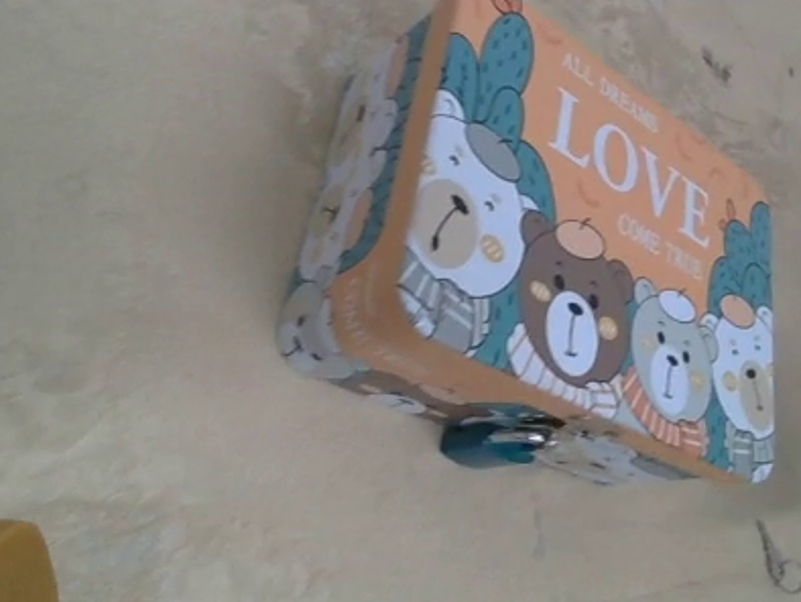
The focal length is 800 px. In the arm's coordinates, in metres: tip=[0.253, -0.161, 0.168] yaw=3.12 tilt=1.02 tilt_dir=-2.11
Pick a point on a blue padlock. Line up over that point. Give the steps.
Blue padlock: at (501, 438)
Spot straight below the gripper: (79, 565)
Error right in the picture ≈ 0.123 m
Error up in the picture ≈ 0.042 m
Picture right, in the arm's axes = (cos(yaw), sin(yaw)) = (cos(3.12), sin(3.12)) = (-1.000, 0.022)
Picture up, in the arm's axes = (-sin(yaw), cos(yaw)) = (-0.022, -1.000)
Move = error right * picture right + error up * picture up = 0.123 * (-1.000, 0.022) + 0.042 * (-0.022, -1.000) = (-0.124, -0.039) m
Target = tip + move = (0.253, -0.161) + (-0.124, -0.039) = (0.129, -0.200) m
Distance to move = sqrt((-0.124)^2 + (-0.039)^2) = 0.130 m
Lined up before moving (within 0.02 m)? 0.130 >= 0.02, so no
